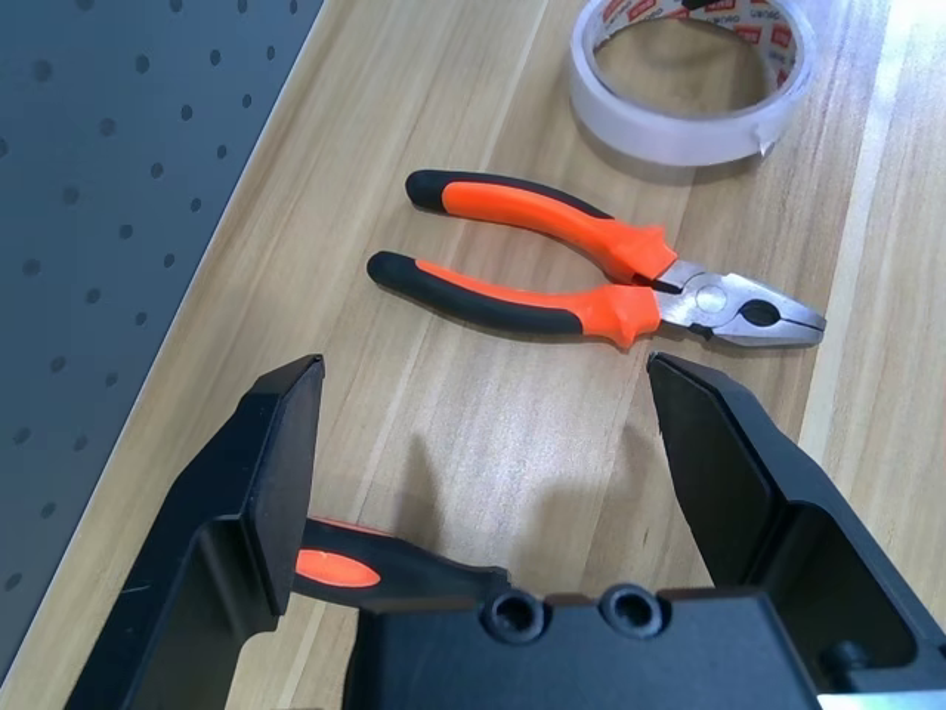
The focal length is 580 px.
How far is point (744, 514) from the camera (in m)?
0.09
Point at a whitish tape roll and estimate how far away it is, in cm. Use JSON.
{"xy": [636, 129], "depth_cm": 21.7}
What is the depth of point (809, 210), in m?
0.22
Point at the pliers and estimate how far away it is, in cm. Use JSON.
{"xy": [733, 309], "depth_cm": 20.5}
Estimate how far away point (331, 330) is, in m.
0.23
